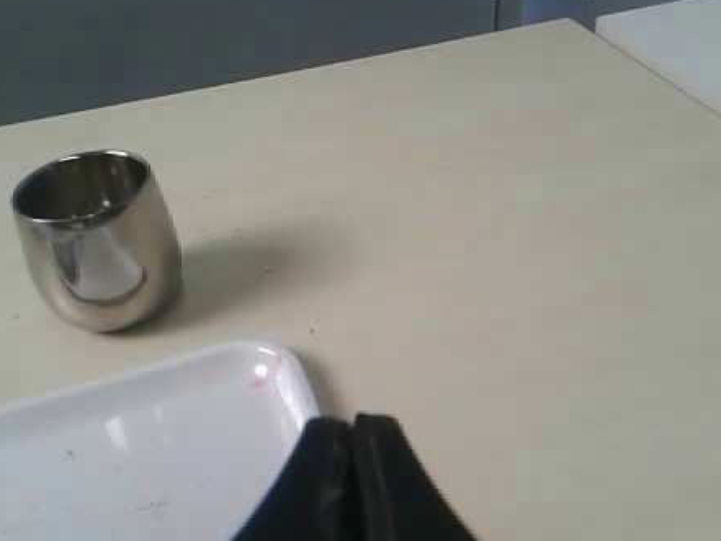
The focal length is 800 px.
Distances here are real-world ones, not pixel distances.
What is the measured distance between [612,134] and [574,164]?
0.04 metres

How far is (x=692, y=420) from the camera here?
0.33m

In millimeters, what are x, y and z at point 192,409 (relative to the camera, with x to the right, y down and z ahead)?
(-76, 62, 363)

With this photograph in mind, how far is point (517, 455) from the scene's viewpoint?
1.070ft

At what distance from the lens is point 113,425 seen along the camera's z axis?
0.36 meters

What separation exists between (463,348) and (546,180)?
0.15 m

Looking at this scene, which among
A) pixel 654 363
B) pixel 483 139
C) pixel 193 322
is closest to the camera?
pixel 654 363

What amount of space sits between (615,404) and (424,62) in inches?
14.87

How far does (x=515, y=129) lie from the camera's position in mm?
539

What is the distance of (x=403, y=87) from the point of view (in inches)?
24.01

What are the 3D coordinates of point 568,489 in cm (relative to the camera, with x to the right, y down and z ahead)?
(7.9, 8.4, 31.1)

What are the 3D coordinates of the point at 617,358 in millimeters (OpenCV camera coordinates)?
(115, 39, 363)

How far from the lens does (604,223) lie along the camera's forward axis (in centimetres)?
44.5

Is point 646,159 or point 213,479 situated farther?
point 646,159

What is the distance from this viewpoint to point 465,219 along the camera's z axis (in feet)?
1.52

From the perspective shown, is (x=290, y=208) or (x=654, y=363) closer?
(x=654, y=363)

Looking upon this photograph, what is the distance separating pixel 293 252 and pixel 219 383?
0.10 meters

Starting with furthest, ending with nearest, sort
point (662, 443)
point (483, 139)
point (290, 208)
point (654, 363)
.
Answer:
point (483, 139) > point (290, 208) > point (654, 363) > point (662, 443)

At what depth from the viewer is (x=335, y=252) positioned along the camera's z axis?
0.45 m

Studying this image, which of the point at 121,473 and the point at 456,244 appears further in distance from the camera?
the point at 456,244

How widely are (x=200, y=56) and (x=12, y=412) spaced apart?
504mm

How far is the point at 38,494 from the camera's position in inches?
13.14

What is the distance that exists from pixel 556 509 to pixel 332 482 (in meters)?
0.23
